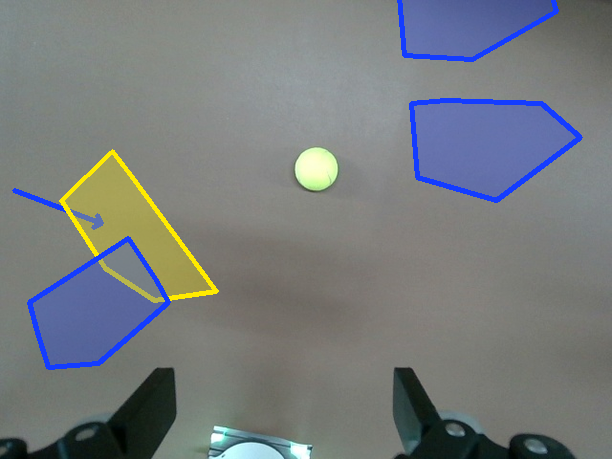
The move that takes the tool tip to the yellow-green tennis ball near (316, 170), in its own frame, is 1 inch right, 5 inches up and 16 inches forward.
